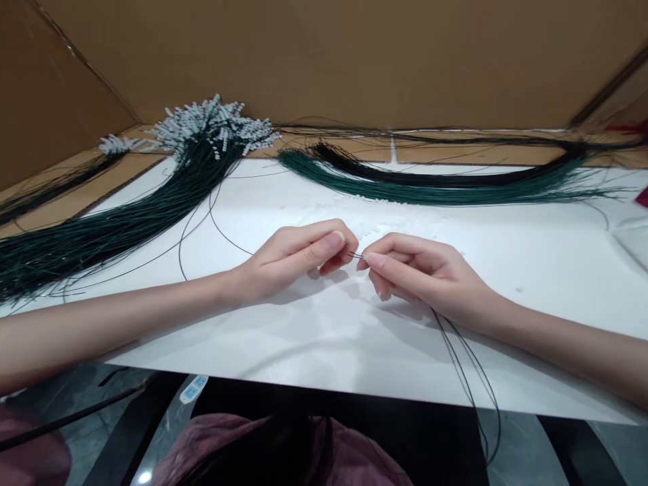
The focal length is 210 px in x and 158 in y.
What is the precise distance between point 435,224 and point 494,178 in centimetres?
16.1

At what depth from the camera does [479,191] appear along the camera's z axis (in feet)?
0.950

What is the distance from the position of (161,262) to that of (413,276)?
0.870 ft

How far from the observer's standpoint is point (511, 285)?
0.198 meters

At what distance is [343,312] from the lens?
19.3cm

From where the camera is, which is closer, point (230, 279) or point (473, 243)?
point (230, 279)

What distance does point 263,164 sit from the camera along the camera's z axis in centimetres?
39.0

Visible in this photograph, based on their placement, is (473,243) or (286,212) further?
(286,212)

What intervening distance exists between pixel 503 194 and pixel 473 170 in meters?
0.080

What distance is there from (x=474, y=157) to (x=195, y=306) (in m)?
0.480

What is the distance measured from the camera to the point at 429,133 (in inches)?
16.85

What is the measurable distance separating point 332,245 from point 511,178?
34.1 cm

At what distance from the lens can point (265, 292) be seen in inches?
6.25

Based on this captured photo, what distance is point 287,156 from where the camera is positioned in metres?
0.377

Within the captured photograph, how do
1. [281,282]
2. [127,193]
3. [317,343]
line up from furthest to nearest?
[127,193]
[317,343]
[281,282]

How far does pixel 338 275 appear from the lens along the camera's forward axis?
0.219 metres

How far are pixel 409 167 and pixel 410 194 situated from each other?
93 mm

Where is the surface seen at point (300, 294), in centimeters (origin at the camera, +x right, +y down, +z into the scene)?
(-2.2, 6.7, 20.8)

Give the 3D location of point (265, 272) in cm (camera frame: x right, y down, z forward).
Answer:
(-4.1, 2.8, 15.0)

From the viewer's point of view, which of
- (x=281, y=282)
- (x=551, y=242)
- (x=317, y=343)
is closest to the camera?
(x=281, y=282)

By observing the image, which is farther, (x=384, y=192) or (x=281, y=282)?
(x=384, y=192)

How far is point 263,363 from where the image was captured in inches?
6.57

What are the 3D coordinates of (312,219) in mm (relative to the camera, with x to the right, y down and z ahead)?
(-14, -41, 280)
